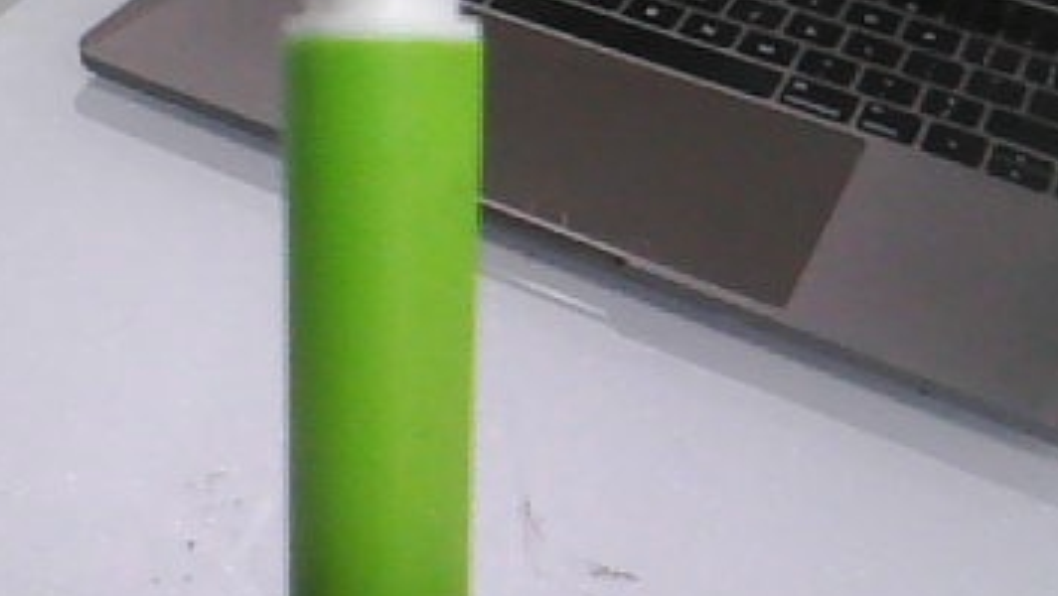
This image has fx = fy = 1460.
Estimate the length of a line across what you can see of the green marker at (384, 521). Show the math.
Real size ≈ 1.3 cm
Endpoints: (293, 521), (469, 521)
Size in the image = 469 − 293 = 176 px
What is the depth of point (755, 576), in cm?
32.4
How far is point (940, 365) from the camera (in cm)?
36.3
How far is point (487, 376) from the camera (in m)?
0.363
